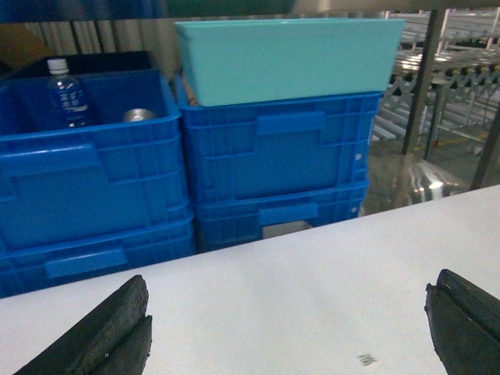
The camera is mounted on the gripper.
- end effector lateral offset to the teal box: left: 3 centimetres
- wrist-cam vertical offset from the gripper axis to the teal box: up: 1 centimetre
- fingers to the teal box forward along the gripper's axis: 42 centimetres
